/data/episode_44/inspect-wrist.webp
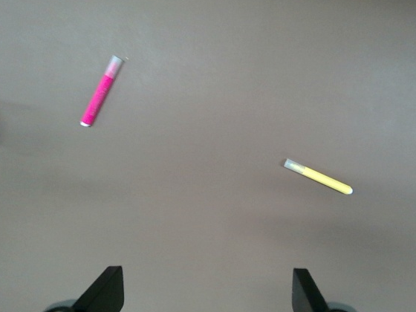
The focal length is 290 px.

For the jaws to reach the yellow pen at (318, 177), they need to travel 174 millimetres right, 5 millimetres up and 356 millimetres forward.
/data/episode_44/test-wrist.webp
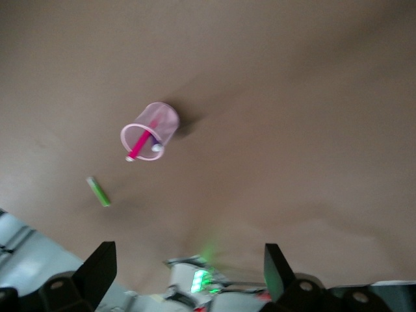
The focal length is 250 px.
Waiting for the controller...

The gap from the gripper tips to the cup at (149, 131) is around 363 millimetres.
